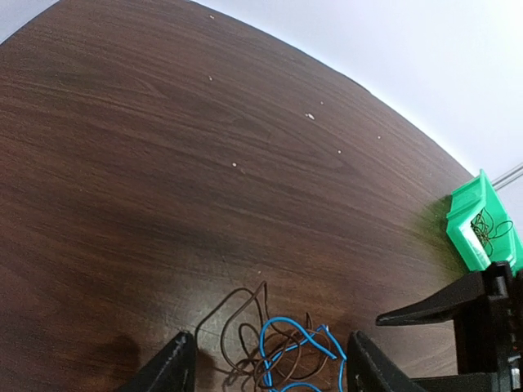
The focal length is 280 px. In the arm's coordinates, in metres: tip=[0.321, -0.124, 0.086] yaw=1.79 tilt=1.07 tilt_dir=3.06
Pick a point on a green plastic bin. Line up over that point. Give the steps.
Green plastic bin: at (476, 195)
Going straight down, the gripper lands at: (210, 350)
Offset right in the image ≈ 0.386 m
Offset up in the image ≈ 0.204 m
Image right, in the arm's axes = (cos(yaw), sin(yaw)) = (cos(1.79), sin(1.79)) = (-0.217, 0.976)
Image up, in the arm's axes = (-sin(yaw), cos(yaw)) = (-0.976, -0.217)
Move = offset right × image right + offset up × image up = 0.386 × (-0.217, 0.976) + 0.204 × (-0.976, -0.217) = (-0.283, 0.332) m
Goal = tip + move = (0.321, -0.124) + (-0.283, 0.332) = (0.038, 0.208) m
Distance to move = √((-0.283)² + 0.332²) = 0.436 m
Already lined up (within 0.02 m)? 0.436 ≥ 0.02, so no
